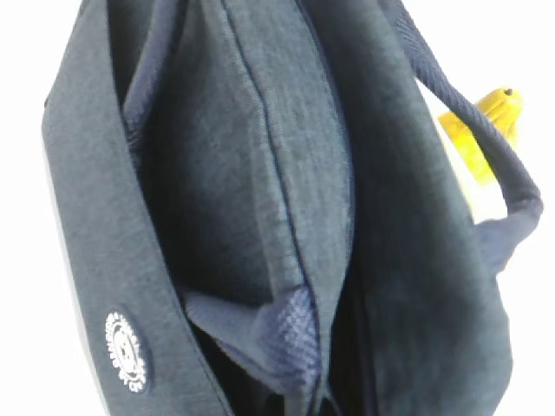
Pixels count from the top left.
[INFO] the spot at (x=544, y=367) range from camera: 0.369 m
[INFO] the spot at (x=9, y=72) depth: 0.293 m
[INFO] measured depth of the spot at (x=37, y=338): 0.250 m
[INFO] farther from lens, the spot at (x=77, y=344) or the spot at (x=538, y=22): The spot at (x=538, y=22)
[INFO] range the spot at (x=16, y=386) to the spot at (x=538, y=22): 0.645 m
